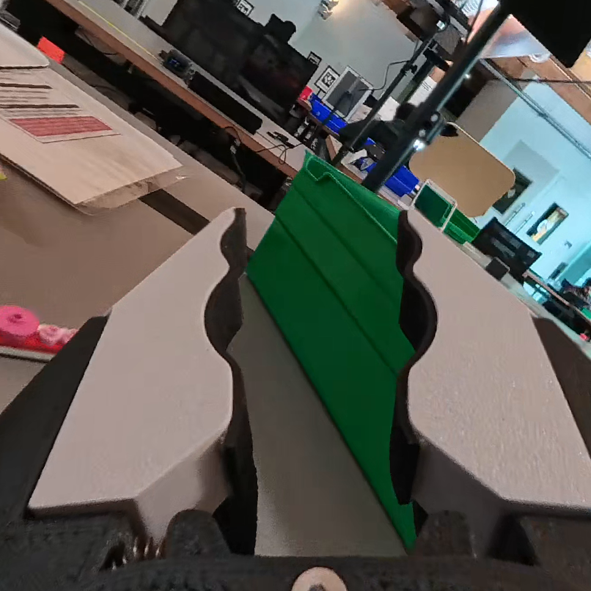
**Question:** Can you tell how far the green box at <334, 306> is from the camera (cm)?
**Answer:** Somewhere near 30.1 centimeters.

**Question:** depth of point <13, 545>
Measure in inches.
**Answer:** Approximately 2.5 inches.

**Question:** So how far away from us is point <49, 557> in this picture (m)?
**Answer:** About 0.062 meters from the camera.

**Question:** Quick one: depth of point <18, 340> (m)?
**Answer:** Somewhere near 0.186 meters.

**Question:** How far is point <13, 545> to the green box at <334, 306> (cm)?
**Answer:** Roughly 24.6 centimeters.

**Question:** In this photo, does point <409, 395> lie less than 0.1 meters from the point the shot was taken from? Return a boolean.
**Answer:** true

